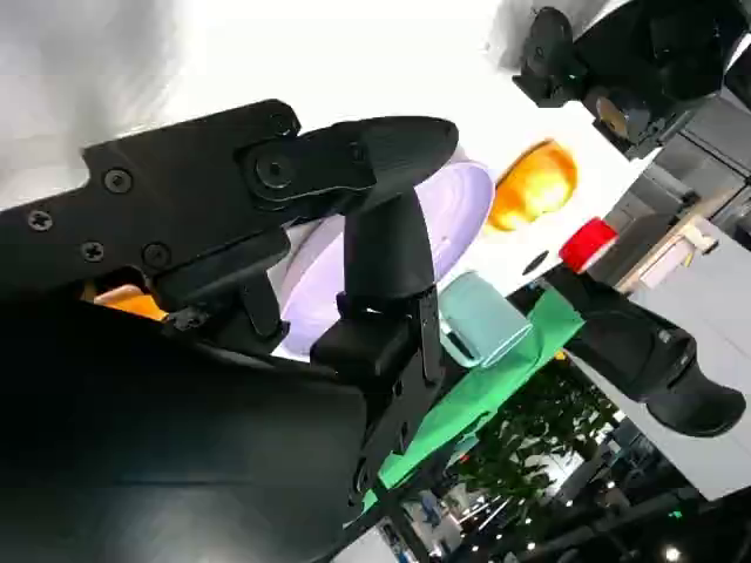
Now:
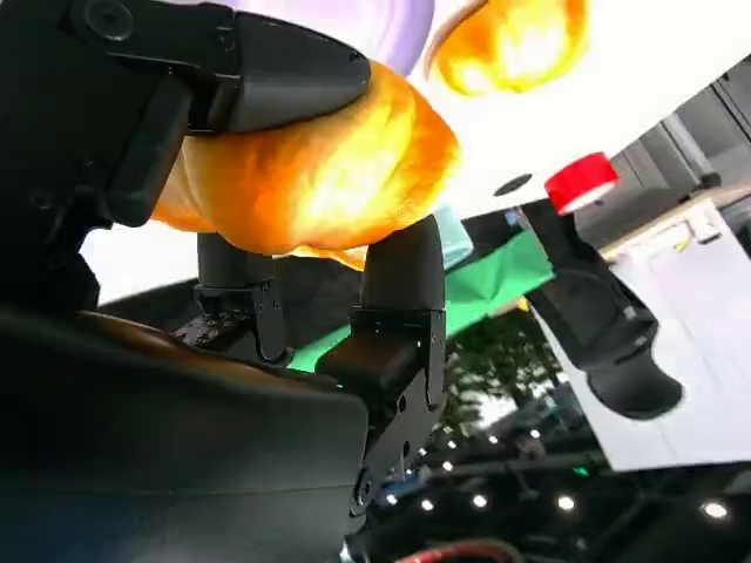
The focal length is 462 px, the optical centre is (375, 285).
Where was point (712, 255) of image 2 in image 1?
[718, 260]
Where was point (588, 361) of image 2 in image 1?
[641, 392]
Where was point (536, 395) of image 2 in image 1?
[599, 442]
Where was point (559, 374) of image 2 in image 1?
[615, 414]
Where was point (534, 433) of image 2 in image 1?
[610, 484]
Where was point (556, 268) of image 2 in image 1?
[583, 313]
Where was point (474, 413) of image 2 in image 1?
[543, 478]
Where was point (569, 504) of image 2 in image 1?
[677, 554]
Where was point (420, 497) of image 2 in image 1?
out of view
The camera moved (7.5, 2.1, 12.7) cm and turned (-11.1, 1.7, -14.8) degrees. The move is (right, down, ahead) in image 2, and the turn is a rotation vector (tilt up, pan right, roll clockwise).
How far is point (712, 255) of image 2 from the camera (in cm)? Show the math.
In image 1: (718, 260)
Lens distortion: small
Corrected for the turn = (718, 260) rotated by (11.1, -1.7, 14.8) degrees = (707, 258)
Disparity in x = 707 − 712 = -5 px, too small to triangulate
Depth ≈ 206.1 cm
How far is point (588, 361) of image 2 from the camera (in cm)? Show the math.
In image 1: (641, 392)
Lens distortion: small
Corrected for the turn = (641, 392) rotated by (11.1, -1.7, 14.8) degrees = (591, 359)
Disparity in x = 591 − 588 = 3 px, too small to triangulate
Depth ≈ 133.9 cm
